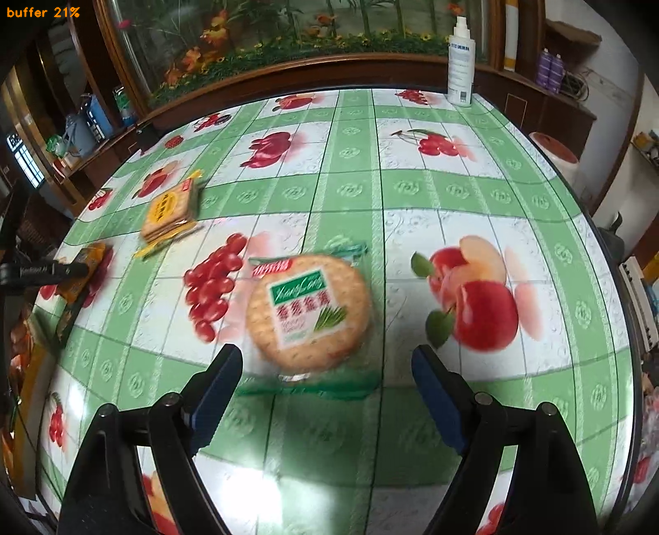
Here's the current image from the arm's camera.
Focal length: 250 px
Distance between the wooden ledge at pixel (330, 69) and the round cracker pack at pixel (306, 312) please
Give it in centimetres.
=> 108.5
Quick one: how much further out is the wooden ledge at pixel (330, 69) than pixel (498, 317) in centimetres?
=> 64.8
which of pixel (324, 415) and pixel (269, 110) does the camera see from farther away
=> pixel (269, 110)
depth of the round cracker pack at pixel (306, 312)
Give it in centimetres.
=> 13.7
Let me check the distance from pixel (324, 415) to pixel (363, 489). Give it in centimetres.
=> 4.8
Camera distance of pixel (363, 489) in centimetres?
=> 9.6
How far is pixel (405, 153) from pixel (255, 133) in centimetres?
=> 22.0
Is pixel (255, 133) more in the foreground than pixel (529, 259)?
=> no
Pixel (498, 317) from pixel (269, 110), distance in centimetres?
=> 44.6
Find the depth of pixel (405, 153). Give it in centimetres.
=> 23.5
